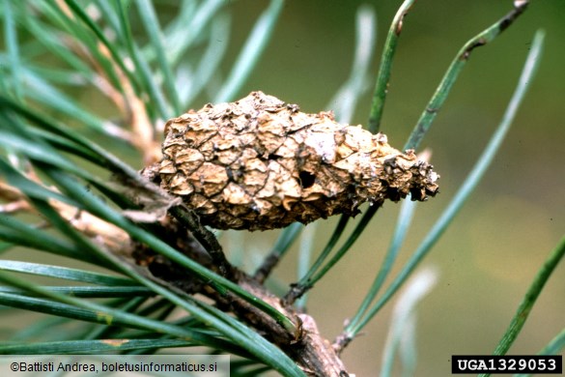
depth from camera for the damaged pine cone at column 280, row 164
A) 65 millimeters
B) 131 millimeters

B)

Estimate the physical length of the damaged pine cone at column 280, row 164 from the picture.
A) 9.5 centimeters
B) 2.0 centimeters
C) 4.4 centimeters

C)

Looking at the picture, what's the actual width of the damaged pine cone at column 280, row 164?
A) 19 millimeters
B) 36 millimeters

A)

